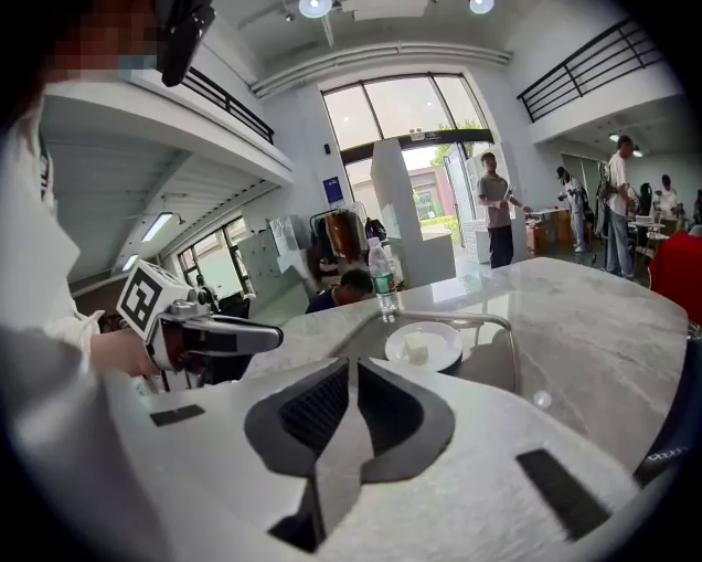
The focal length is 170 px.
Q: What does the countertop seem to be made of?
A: It looks like polished grey stone or marble.
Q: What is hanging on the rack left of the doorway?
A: Clothes are hanging on the rack.
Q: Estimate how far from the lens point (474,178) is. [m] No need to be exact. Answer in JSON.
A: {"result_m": 2.3}
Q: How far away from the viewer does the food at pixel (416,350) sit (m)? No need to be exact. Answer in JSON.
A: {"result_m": 0.3}
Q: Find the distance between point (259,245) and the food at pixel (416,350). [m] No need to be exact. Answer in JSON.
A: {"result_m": 3.4}
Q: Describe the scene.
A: A gripper with dark, ridged jaws points toward a glossy grey counter holding a white plate with a pale block on it and a plastic bottle. A person at the left holds another gripper device with a black-and-white marker on it. Behind them is a bright, high-ceilinged room with large windows, an open doorway and several other people.
